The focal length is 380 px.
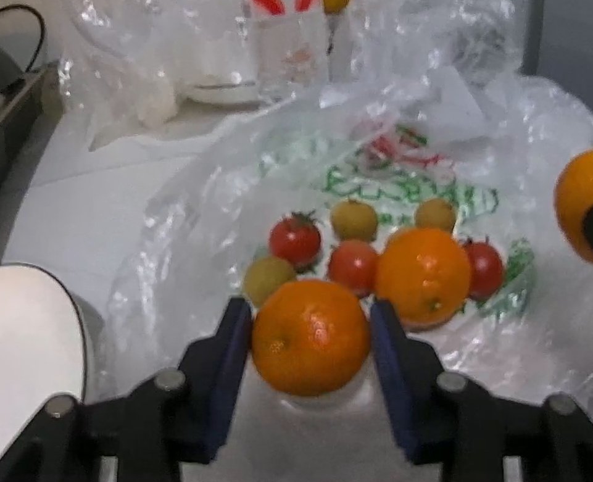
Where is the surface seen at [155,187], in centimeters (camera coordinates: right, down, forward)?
(-11.3, -4.1, 28.6)

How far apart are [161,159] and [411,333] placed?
25.5 centimetres

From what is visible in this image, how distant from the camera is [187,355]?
9.2cm

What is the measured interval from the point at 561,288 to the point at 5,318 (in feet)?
1.06

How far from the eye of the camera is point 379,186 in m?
0.23

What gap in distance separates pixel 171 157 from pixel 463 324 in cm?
26.9

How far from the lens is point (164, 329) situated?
13.0 centimetres

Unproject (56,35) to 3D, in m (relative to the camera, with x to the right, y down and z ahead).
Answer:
(-0.382, -0.313, 0.440)

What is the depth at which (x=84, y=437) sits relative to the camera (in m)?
0.07

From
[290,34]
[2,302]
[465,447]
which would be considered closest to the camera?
[465,447]

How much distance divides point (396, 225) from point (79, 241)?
220mm

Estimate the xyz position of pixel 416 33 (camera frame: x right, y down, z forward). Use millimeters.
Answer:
(83, -144, 225)

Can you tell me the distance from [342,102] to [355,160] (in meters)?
0.04

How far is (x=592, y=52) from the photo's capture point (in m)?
0.39

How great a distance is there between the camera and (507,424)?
65 mm

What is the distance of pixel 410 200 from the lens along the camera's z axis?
230mm

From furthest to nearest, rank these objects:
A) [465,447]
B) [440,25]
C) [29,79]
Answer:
[29,79] → [440,25] → [465,447]

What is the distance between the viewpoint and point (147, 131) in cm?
36.3

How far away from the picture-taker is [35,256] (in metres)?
0.24

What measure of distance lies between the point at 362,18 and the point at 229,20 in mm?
136

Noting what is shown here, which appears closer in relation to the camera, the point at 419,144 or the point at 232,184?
the point at 232,184

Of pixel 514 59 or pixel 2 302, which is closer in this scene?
pixel 2 302
